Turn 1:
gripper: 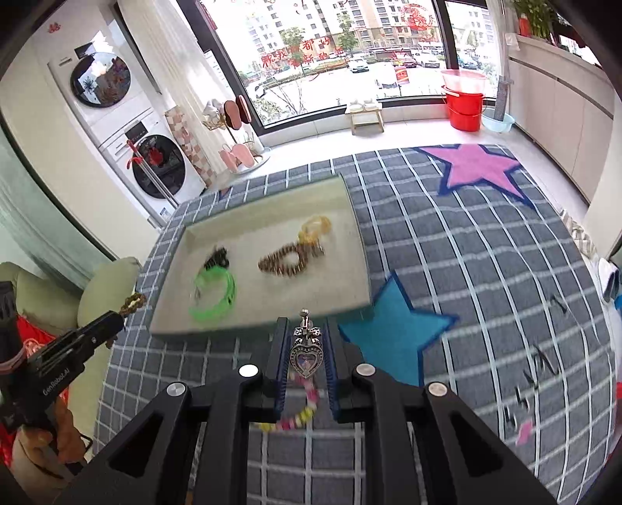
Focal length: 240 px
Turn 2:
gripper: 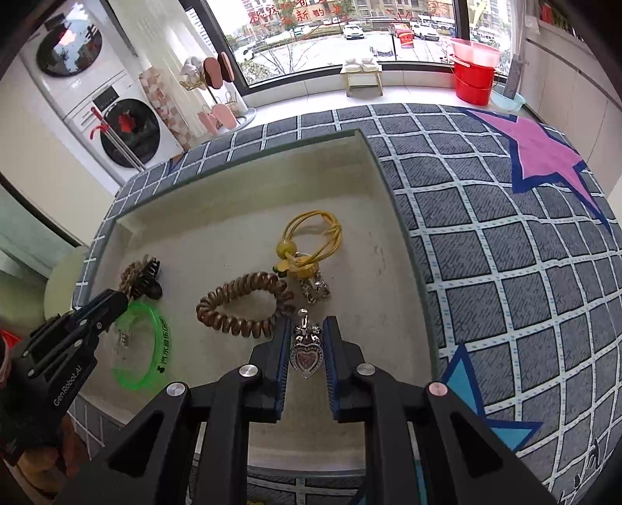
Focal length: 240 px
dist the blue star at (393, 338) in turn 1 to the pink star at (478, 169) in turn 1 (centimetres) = 30.9
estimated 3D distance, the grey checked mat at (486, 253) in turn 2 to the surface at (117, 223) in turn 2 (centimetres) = 36.4
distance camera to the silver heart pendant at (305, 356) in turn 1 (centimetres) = 11.8
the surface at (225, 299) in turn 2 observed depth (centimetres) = 14.2
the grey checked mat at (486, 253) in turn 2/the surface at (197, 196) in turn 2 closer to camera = grey checked mat at (486, 253) in turn 2
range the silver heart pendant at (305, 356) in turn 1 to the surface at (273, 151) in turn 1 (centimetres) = 203.4
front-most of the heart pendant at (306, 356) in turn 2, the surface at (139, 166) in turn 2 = heart pendant at (306, 356) in turn 2
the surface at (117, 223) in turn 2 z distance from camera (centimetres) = 22.3
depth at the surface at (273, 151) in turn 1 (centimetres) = 186.1
